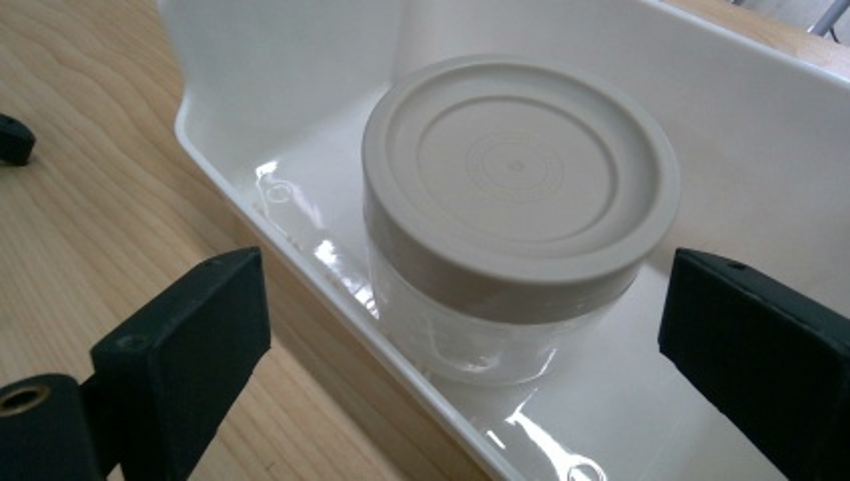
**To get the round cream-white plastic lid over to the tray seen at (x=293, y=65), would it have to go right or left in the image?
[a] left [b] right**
a

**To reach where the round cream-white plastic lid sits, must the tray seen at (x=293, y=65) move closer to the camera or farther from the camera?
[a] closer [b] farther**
a

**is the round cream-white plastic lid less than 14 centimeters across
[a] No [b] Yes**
b

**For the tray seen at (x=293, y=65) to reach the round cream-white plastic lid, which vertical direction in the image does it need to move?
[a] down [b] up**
a

